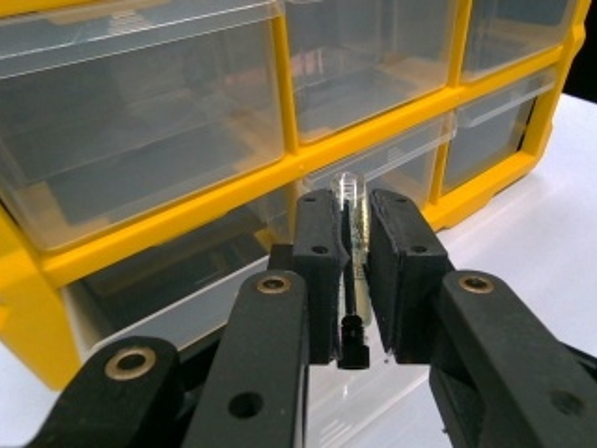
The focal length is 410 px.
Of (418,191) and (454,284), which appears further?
(418,191)

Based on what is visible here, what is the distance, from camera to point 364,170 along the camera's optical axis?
227 millimetres

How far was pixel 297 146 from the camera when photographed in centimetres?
20.1

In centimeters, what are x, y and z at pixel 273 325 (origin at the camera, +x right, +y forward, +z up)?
(-0.4, 6.4, -1.6)

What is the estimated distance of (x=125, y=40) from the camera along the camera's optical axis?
13.1 cm

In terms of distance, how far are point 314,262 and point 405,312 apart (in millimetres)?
21

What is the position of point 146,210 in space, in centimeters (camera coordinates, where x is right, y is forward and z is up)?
(-6.4, 17.6, 0.6)

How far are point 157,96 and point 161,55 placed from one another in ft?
0.048

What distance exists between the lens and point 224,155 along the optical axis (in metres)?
0.183

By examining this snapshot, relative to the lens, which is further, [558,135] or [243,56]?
[558,135]

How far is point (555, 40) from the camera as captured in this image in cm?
28.4

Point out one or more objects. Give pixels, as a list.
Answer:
- small clear tube (353, 191)

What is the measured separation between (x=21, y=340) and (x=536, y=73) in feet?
1.148

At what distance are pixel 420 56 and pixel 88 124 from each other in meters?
0.171

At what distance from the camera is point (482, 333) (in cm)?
6.0

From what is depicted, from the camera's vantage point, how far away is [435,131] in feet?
0.822

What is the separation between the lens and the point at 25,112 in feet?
0.442

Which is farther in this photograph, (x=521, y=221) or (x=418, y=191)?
(x=521, y=221)
